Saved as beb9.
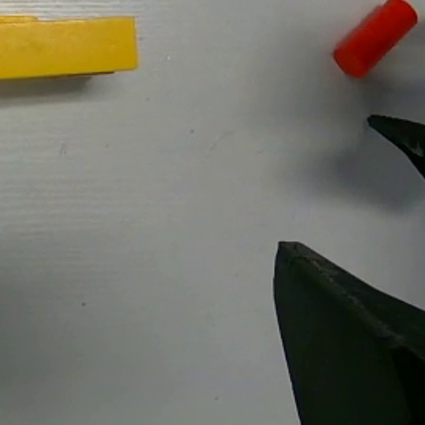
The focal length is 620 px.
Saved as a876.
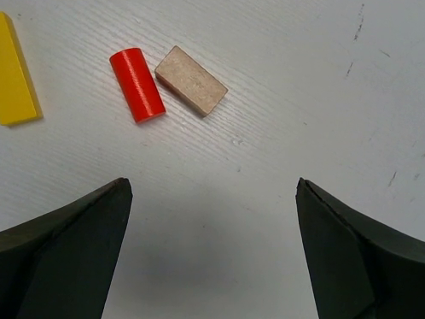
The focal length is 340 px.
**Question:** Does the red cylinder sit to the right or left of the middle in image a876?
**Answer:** Left.

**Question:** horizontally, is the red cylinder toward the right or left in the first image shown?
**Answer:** Right.

